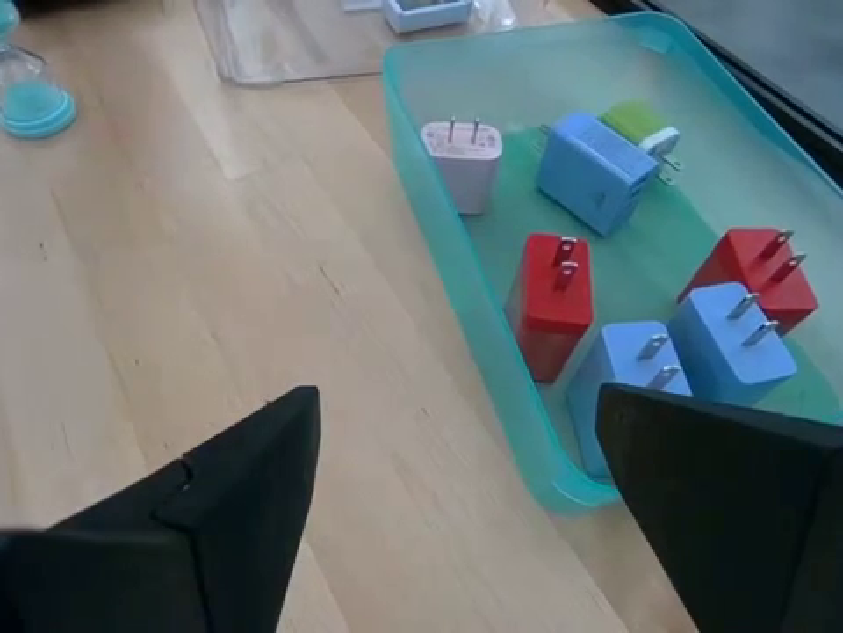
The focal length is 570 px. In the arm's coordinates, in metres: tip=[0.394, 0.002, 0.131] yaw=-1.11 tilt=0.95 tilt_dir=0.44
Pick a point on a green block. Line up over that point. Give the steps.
Green block: at (638, 129)
Where the gripper would land: (433, 564)
Gap right in the image ≈ 0.123 m
Gap up in the image ≈ 0.232 m
Image right, in the arm's axes = (cos(yaw), sin(yaw)) = (cos(-1.11), sin(-1.11)) = (0.445, -0.896)
Image up, in the arm's axes = (-sin(yaw), cos(yaw)) = (0.896, 0.445)
Move = gap right * image right + gap up * image up = 0.123 * (0.445, -0.896) + 0.232 * (0.896, 0.445) = (0.263, -0.007) m
Target = tip + move = (0.394, 0.002) + (0.263, -0.007) = (0.657, -0.005) m
Length of the move = sqrt(0.263^2 + (-0.007)^2) = 0.263 m
Lined up before the move (within 0.02 m)? 0.263 >= 0.02, so no
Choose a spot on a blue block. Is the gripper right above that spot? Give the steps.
Blue block: at (594, 171)
Where the gripper would land: (433, 564)
Gap right in the image ≈ 0.088 m
Gap up in the image ≈ 0.189 m
Image right, in the arm's axes = (cos(yaw), sin(yaw)) = (cos(-1.11), sin(-1.11)) = (0.445, -0.896)
Image up, in the arm's axes = (-sin(yaw), cos(yaw)) = (0.896, 0.445)
Move = gap right * image right + gap up * image up = 0.088 * (0.445, -0.896) + 0.189 * (0.896, 0.445) = (0.209, 0.005) m
Target = tip + move = (0.394, 0.002) + (0.209, 0.005) = (0.603, 0.007) m
Length of the move = sqrt(0.209^2 + 0.005^2) = 0.209 m
Lined up (within 0.02 m)? 0.209 >= 0.02, so no
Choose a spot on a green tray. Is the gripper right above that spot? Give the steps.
Green tray: at (466, 334)
Where the gripper would land: (433, 564)
Gap right in the image ≈ 0.019 m
Gap up in the image ≈ 0.110 m
Image right, in the arm's axes = (cos(yaw), sin(yaw)) = (cos(-1.11), sin(-1.11)) = (0.445, -0.896)
Image up, in the arm's axes = (-sin(yaw), cos(yaw)) = (0.896, 0.445)
Move = gap right * image right + gap up * image up = 0.019 * (0.445, -0.896) + 0.110 * (0.896, 0.445) = (0.107, 0.032) m
Target = tip + move = (0.394, 0.002) + (0.107, 0.032) = (0.501, 0.034) m
Length of the move = sqrt(0.107^2 + 0.032^2) = 0.112 m
Lined up (within 0.02 m)? 0.112 >= 0.02, so no
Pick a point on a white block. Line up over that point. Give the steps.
White block: at (464, 166)
Where the gripper would land: (433, 564)
Gap right in the image ≈ 0.018 m
Gap up in the image ≈ 0.189 m
Image right, in the arm's axes = (cos(yaw), sin(yaw)) = (cos(-1.11), sin(-1.11)) = (0.445, -0.896)
Image up, in the arm's axes = (-sin(yaw), cos(yaw)) = (0.896, 0.445)
Move = gap right * image right + gap up * image up = 0.018 * (0.445, -0.896) + 0.189 * (0.896, 0.445) = (0.177, 0.068) m
Target = tip + move = (0.394, 0.002) + (0.177, 0.068) = (0.571, 0.070) m
Length of the move = sqrt(0.177^2 + 0.068^2) = 0.190 m
Lined up before the move (within 0.02 m)? 0.190 >= 0.02, so no
